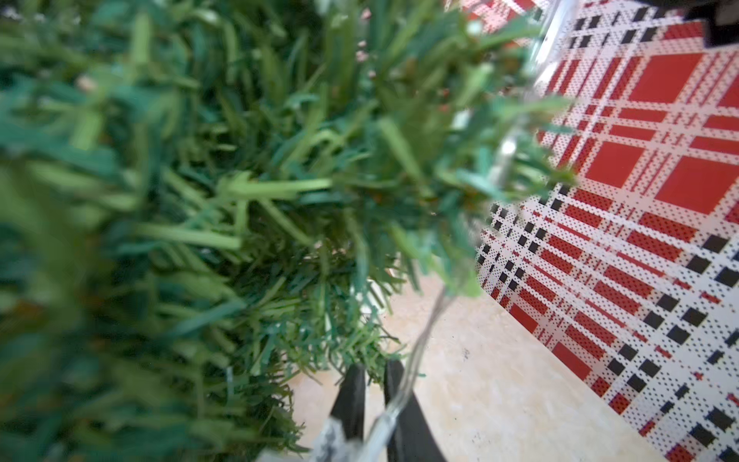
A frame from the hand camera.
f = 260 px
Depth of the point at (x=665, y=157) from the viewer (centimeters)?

43.5 centimeters.

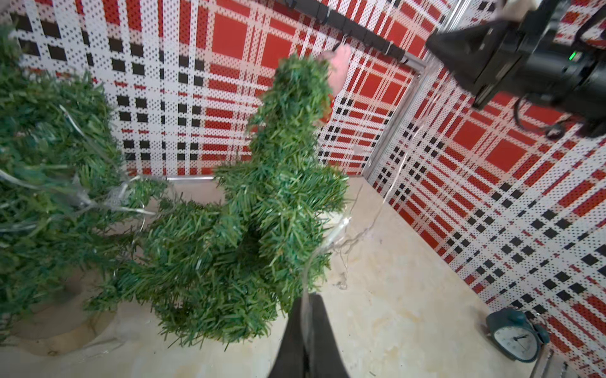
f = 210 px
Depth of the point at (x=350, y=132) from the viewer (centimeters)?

84.0 centimeters.

